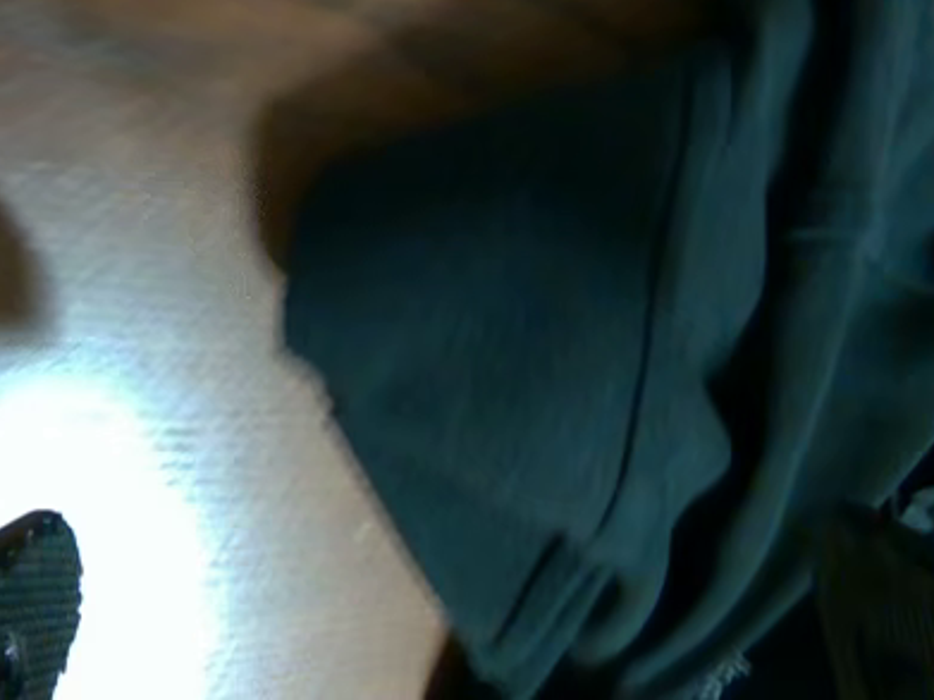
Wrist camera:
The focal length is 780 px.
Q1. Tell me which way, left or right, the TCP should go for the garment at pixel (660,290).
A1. right

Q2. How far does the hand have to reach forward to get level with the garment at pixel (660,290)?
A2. 3.6 centimeters

